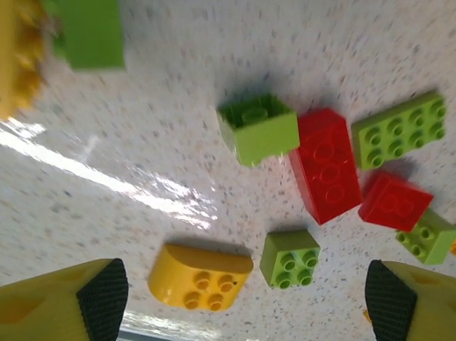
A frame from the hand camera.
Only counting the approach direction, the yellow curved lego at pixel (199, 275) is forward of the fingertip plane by 8 cm.
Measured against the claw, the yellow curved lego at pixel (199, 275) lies left.
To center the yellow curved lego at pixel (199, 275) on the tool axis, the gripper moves 3 cm to the left and 8 cm down.
